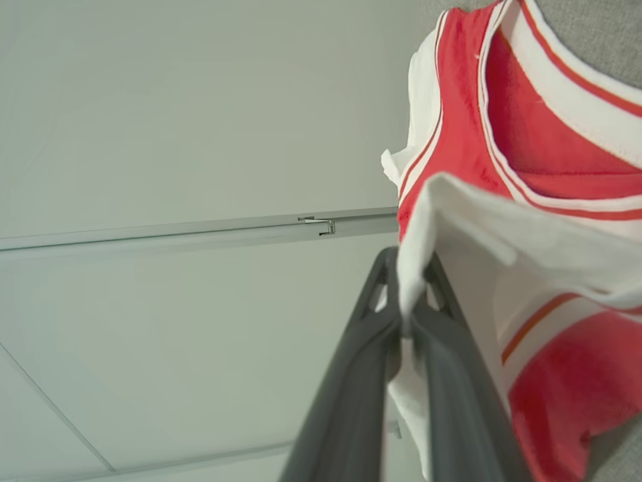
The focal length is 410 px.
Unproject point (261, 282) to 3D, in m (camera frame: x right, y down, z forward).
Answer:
(-0.112, 0.082, 0.844)

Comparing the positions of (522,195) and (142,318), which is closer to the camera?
(522,195)

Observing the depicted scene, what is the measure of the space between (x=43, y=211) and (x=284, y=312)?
447mm

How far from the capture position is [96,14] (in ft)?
1.827

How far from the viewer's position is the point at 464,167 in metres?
0.221

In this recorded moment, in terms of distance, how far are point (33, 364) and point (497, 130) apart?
3.367 ft

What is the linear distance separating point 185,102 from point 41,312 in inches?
19.77

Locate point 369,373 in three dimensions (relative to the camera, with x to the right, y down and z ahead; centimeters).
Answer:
(0.9, 2.3, 7.3)

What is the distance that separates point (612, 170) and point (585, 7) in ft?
0.193

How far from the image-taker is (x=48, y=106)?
622 millimetres

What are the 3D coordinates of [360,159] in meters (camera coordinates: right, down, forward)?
(0.070, -0.144, 0.718)

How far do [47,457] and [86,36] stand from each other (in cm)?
103.0

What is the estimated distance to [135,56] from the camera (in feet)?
1.939

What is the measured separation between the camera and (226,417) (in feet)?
3.583

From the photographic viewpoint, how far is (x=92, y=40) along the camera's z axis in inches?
22.62

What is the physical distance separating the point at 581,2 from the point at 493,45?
0.052m

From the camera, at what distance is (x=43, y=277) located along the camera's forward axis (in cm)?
79.5

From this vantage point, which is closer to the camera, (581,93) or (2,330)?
(581,93)

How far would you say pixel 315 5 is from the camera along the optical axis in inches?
22.52

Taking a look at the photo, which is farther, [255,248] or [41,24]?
[255,248]

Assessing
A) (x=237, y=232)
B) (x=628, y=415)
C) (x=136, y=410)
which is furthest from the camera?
(x=136, y=410)

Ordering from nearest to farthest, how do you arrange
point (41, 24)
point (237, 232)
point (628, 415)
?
point (628, 415), point (41, 24), point (237, 232)

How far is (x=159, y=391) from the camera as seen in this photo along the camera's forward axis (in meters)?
1.008
